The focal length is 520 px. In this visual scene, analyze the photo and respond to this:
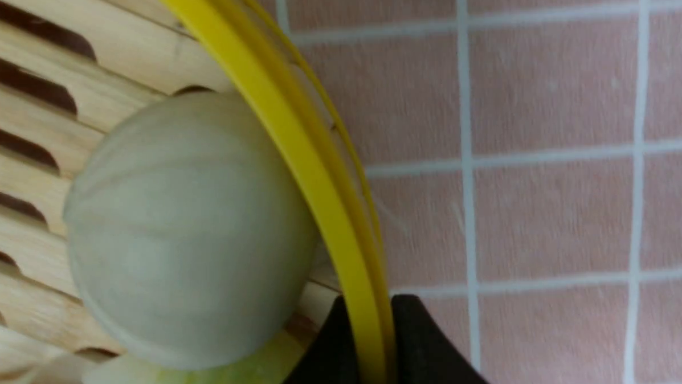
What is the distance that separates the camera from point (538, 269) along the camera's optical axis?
0.157 m

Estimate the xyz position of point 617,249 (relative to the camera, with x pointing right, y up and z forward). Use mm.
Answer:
(84, -18, 154)

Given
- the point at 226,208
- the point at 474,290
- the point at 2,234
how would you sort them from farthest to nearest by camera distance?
the point at 474,290, the point at 2,234, the point at 226,208

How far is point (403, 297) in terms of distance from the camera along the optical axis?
115 millimetres

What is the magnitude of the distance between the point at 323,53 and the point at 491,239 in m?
0.074

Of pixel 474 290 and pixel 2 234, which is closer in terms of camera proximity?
pixel 2 234

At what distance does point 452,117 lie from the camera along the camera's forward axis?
14.8 centimetres

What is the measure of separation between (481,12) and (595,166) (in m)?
0.056

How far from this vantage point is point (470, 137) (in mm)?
149

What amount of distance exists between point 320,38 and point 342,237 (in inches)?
3.11

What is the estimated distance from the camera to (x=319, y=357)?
88 mm

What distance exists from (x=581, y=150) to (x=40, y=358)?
0.161 meters

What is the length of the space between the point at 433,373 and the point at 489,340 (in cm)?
8.8

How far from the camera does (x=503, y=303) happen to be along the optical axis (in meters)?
0.159

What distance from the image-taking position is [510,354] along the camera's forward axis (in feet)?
0.533

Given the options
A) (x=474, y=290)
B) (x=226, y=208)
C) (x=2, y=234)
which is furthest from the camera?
(x=474, y=290)

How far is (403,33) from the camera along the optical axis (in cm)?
14.5

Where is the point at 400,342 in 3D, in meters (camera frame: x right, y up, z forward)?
(0.011, -0.028, 0.096)

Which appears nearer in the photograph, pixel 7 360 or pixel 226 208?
pixel 226 208

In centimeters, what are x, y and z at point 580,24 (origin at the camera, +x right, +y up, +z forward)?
(6.6, 4.6, 14.2)

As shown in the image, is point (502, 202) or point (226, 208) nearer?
point (226, 208)

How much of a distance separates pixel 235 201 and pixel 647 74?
12.1 cm

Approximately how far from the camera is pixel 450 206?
15.3 centimetres
